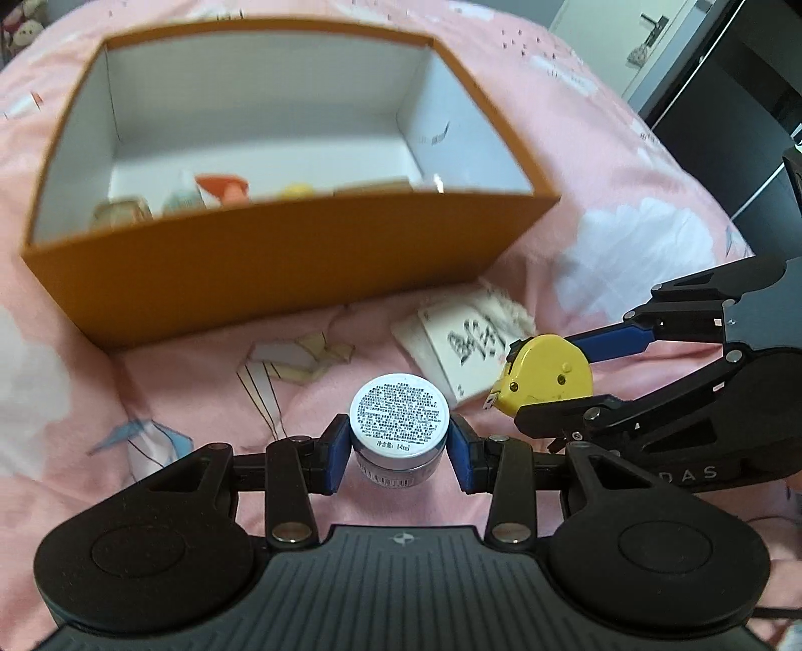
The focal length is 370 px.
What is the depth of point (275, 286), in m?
0.20
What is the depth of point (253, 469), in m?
0.09
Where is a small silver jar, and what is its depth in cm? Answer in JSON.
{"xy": [399, 412], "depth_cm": 13.9}
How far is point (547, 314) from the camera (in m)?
0.28
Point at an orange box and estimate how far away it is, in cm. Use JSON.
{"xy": [274, 102], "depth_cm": 28.7}
